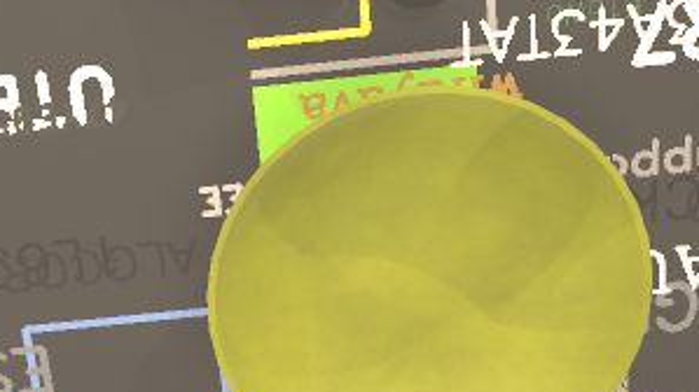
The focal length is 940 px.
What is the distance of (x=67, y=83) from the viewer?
0.379 meters

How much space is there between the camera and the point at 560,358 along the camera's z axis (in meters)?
0.424

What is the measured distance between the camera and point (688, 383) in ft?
1.512

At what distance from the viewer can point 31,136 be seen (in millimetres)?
385

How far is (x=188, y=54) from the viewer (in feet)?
1.254

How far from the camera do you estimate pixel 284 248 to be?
405 millimetres

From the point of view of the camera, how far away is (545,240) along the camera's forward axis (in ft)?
1.372
